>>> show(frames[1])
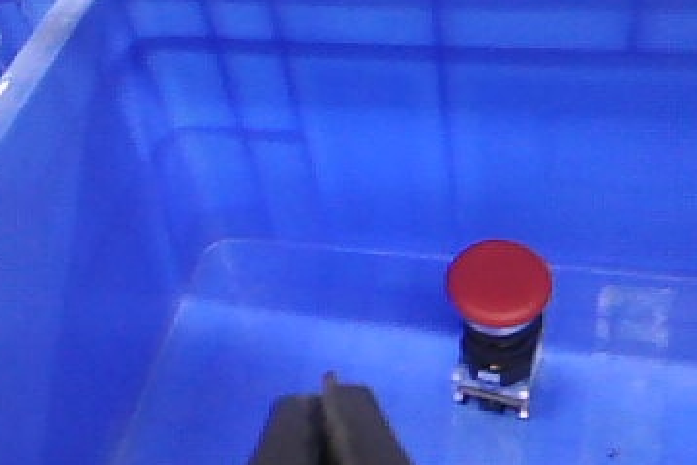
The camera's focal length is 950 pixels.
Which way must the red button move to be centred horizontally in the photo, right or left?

left

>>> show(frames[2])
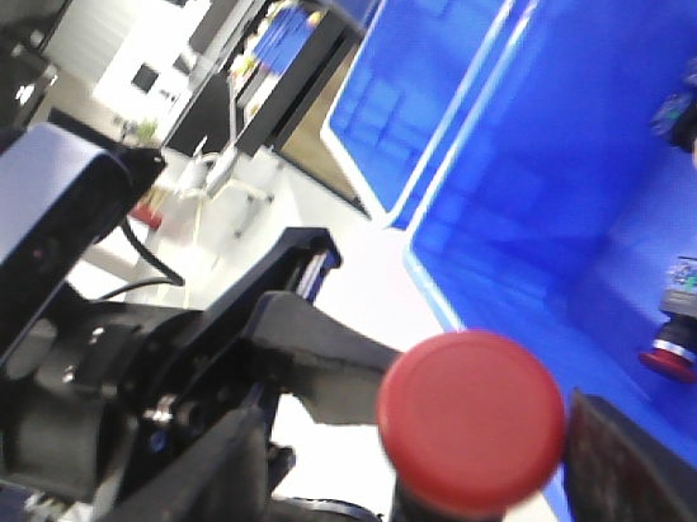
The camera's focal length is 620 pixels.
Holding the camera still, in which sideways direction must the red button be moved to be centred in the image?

left

